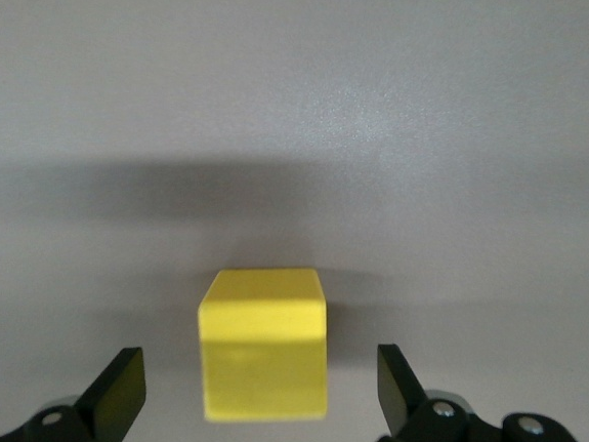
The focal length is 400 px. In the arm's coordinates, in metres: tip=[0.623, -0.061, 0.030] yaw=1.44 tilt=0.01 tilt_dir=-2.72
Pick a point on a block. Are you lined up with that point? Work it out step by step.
Block: at (260, 315)
Spot straight below the gripper: (261, 353)
Offset right in the picture ≈ 0.000 m
Offset up in the picture ≈ 0.019 m
Picture right, in the arm's axes = (cos(yaw), sin(yaw)) = (cos(1.44), sin(1.44)) = (0.130, 0.991)
Picture up, in the arm's axes = (-sin(yaw), cos(yaw)) = (-0.991, 0.130)
Move = offset right × picture right + offset up × picture up = 0.000 × (0.130, 0.991) + 0.019 × (-0.991, 0.130) = (-0.019, 0.002) m
Goal = tip + move = (0.623, -0.061) + (-0.019, 0.002) = (0.604, -0.059) m
Length of the move = √((-0.019)² + 0.002²) = 0.019 m
Lined up (within 0.02 m)? 0.019 < 0.02, so yes
